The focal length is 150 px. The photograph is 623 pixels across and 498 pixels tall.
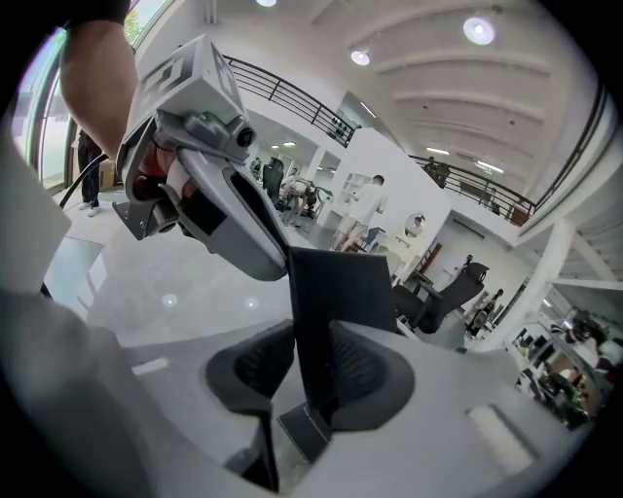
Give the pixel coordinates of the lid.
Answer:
(335, 291)

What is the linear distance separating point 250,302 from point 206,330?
0.094 meters

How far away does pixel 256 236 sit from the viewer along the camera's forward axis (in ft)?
0.291

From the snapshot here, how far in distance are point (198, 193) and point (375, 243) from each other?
3604mm

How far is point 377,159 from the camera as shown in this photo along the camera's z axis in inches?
146.34

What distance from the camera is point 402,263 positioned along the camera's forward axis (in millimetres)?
2740

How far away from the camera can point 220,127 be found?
0.275 feet

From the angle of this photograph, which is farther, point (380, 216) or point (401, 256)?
point (380, 216)

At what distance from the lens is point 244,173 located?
0.131 metres

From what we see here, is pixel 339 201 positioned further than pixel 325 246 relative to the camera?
Yes

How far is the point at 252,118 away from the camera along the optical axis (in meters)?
3.395

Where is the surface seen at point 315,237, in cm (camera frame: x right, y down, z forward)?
(8.5, -24.2, 337.5)

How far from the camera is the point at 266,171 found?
210.4 centimetres

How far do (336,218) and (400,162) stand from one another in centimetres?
242.6

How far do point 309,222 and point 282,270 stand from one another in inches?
171.31

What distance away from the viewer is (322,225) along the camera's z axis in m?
4.535

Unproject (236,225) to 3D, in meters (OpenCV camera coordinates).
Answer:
(-0.045, -0.014, 0.080)

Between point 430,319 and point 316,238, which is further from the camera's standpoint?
point 316,238
